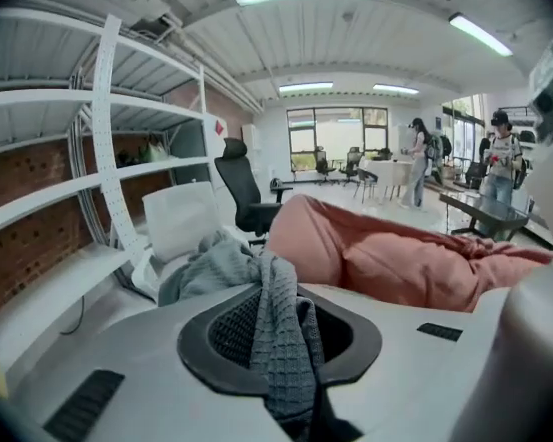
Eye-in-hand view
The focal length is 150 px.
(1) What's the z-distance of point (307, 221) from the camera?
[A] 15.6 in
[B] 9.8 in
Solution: [B] 9.8 in
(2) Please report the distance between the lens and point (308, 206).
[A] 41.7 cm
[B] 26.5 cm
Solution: [B] 26.5 cm
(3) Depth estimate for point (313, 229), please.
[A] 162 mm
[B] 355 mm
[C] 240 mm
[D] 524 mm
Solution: [C] 240 mm
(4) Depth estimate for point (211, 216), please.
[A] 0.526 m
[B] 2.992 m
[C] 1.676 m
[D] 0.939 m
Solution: [D] 0.939 m
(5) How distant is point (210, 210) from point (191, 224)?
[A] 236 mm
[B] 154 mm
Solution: [B] 154 mm
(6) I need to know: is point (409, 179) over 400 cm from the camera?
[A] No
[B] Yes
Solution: [A] No
